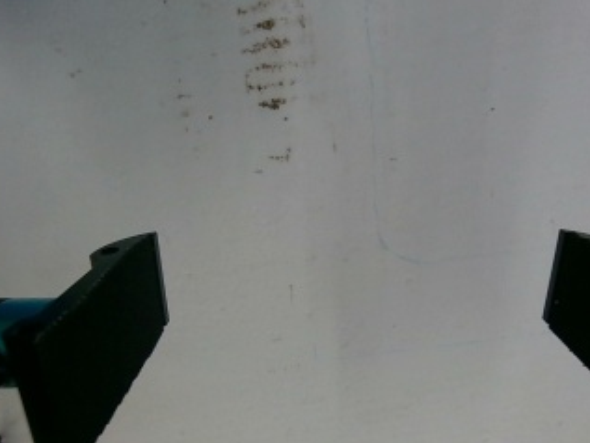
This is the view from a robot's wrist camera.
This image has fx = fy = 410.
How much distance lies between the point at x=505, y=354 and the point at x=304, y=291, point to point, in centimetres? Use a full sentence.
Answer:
Going straight from the point at x=505, y=354 to the point at x=304, y=291 covers 17 centimetres.
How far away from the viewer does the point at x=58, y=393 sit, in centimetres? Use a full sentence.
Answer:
By my estimate, the point at x=58, y=393 is 6 centimetres from the camera.
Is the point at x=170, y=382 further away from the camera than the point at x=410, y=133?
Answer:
Yes
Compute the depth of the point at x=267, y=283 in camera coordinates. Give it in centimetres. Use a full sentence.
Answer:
Relative to the camera, the point at x=267, y=283 sits at a depth of 29 centimetres.
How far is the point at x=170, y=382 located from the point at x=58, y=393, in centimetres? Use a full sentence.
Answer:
The segment joining the point at x=170, y=382 and the point at x=58, y=393 has a length of 27 centimetres.
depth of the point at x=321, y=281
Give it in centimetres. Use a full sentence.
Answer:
The distance between the lens and the point at x=321, y=281 is 29 centimetres.
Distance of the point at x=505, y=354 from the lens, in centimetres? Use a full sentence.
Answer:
From where the picture was taken, the point at x=505, y=354 is about 31 centimetres away.
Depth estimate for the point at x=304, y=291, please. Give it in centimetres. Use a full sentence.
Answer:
From where the picture was taken, the point at x=304, y=291 is about 29 centimetres away.
